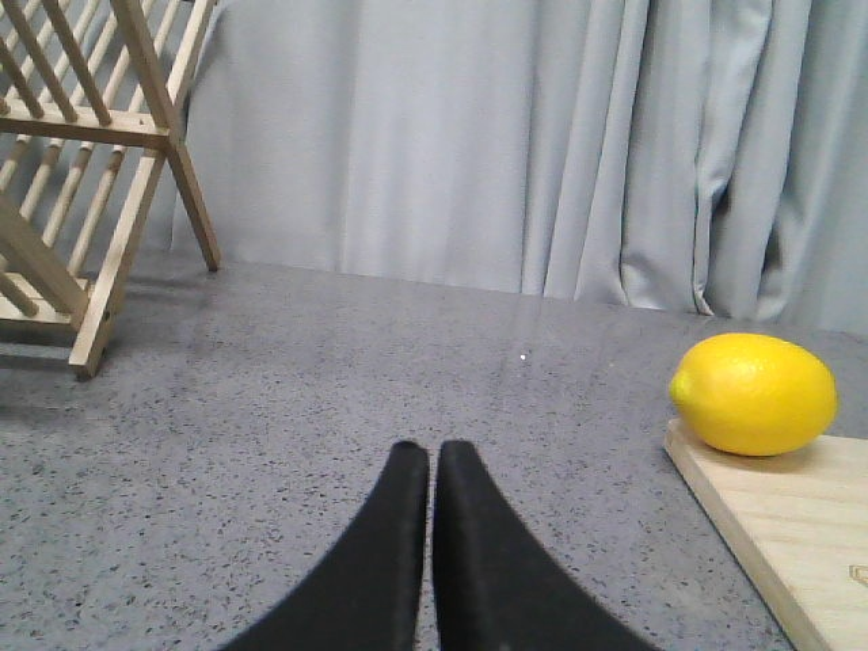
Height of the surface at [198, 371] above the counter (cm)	0
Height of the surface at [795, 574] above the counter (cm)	2
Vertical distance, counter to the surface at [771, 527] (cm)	2
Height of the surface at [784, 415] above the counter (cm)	5
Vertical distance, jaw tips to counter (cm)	12
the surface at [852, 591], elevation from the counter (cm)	2
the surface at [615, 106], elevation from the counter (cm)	20
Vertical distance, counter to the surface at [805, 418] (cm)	5
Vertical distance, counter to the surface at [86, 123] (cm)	14
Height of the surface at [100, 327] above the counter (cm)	3
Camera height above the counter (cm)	18
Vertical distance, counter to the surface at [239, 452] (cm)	0
